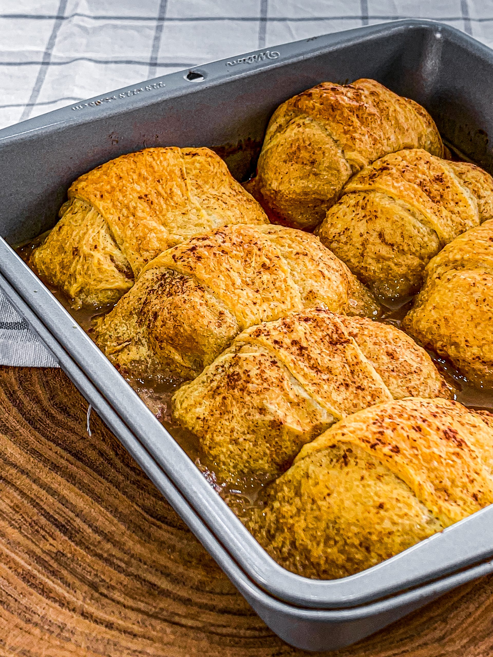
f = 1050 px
How far is the golden brown pastry near (222, 297) from where the picture was taken? (Unit: cm) Reply in plain English.
Answer: The z-distance from the camera to the golden brown pastry near (222, 297) is 37.1cm.
